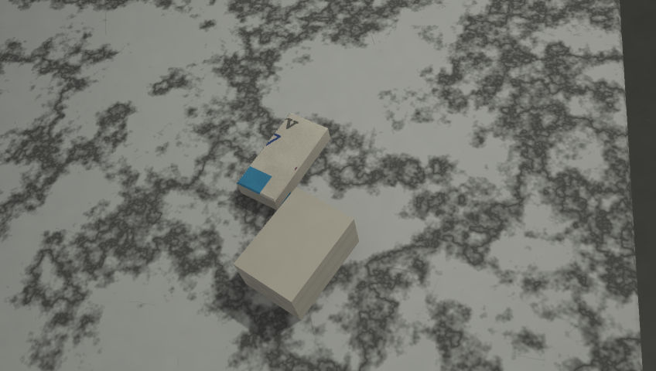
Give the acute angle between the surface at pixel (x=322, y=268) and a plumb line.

Around 0 deg

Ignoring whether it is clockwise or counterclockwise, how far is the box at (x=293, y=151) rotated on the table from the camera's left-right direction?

Around 58 deg

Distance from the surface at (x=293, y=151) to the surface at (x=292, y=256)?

Around 2.7 inches

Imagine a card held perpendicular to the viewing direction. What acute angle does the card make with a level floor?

Around 33 deg

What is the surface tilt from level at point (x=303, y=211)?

Around 0 deg

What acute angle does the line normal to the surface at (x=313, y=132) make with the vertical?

Around 0 deg

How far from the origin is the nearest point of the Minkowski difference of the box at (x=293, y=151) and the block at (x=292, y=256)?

Around 0.4 inches

